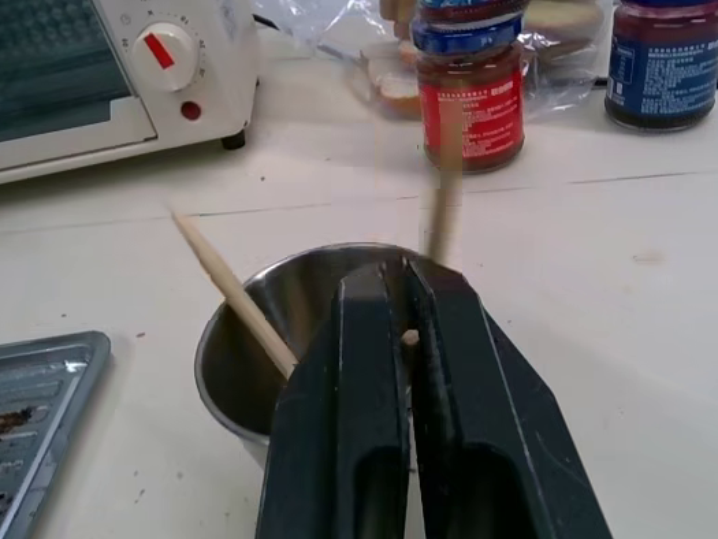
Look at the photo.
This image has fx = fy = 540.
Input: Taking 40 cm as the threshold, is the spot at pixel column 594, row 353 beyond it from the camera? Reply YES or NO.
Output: NO
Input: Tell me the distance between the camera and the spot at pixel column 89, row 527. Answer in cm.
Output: 20.2 cm, roughly.
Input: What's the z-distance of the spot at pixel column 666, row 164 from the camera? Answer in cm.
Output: Approximately 29.5 cm.
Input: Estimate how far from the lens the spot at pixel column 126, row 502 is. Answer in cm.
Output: The spot at pixel column 126, row 502 sits about 20.8 cm away.
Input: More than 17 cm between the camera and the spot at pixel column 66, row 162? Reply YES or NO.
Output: YES
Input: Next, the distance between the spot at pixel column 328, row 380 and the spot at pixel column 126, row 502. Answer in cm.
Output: roughly 18.1 cm
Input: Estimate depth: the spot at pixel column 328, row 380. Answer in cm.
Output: Roughly 6.8 cm.
